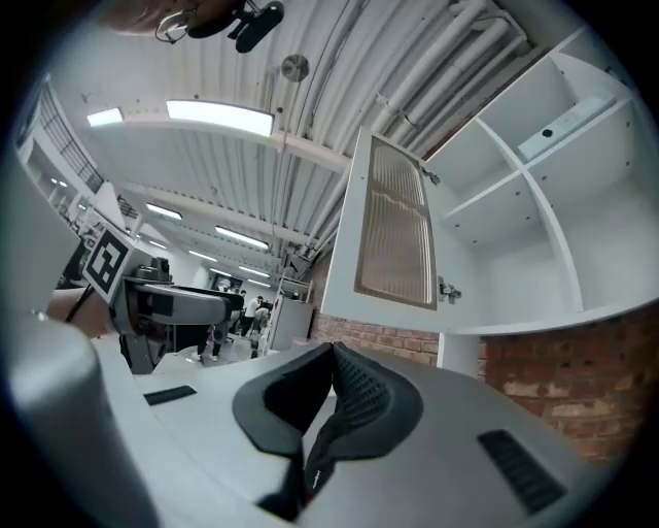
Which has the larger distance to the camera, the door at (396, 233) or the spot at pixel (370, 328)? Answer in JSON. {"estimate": "spot at pixel (370, 328)"}
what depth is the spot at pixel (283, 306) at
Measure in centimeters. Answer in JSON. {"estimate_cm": 254.9}
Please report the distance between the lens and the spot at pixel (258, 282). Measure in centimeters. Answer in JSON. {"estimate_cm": 457.5}
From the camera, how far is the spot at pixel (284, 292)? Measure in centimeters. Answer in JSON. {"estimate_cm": 331.3}
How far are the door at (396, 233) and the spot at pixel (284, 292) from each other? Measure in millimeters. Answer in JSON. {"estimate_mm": 3282}
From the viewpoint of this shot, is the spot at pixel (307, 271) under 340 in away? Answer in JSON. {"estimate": true}
